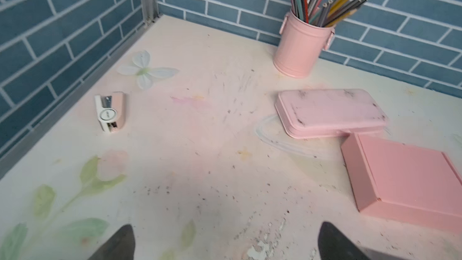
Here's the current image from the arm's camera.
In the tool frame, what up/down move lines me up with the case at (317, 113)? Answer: Move 84 millimeters down.
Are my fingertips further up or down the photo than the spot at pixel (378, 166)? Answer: In the photo, the fingertips appear further down.
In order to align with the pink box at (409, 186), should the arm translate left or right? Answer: I'd say right.
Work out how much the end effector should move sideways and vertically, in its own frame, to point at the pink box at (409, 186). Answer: Shift 259 millimeters right and 130 millimeters down.
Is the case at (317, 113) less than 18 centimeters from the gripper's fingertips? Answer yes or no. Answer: No.
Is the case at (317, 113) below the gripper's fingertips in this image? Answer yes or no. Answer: No.
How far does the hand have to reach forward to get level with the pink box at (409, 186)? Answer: 152 millimeters along the approach axis.
